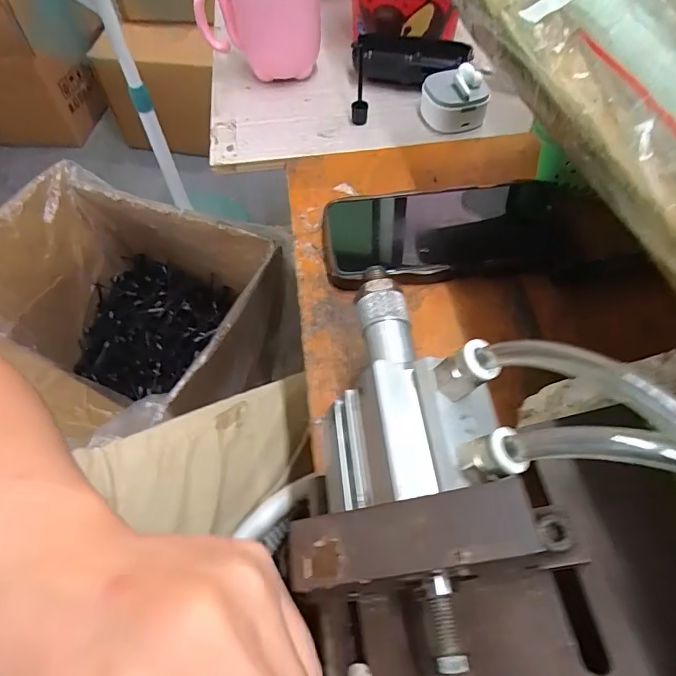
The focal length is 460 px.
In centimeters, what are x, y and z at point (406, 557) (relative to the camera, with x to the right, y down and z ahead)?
(1.9, 6.0, 12.8)

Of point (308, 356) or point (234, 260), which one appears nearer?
point (308, 356)

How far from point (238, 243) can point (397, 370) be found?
642mm

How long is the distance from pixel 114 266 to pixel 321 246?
83.0 centimetres

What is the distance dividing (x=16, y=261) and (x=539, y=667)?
0.947 m

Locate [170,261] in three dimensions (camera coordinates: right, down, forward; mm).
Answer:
(-342, -156, 948)

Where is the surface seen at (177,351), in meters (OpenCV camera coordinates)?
(-0.315, 0.026, 0.909)

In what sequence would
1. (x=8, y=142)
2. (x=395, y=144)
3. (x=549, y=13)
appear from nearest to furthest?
(x=549, y=13)
(x=395, y=144)
(x=8, y=142)

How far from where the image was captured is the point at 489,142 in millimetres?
387

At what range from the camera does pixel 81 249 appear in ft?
2.995

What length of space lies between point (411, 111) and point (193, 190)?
122.2 cm

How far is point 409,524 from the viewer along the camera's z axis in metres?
0.132

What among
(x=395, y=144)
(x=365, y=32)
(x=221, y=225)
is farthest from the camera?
(x=221, y=225)

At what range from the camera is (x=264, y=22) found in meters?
0.436

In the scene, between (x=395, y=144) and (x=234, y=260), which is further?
(x=234, y=260)

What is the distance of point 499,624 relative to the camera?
0.558 feet

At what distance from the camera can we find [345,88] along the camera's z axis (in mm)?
446

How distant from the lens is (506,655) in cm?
16.5

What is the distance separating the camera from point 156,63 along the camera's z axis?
1411mm

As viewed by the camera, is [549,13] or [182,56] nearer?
[549,13]

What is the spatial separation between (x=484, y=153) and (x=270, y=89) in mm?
220

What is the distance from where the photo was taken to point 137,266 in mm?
1000

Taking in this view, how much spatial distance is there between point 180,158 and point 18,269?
2.985 feet
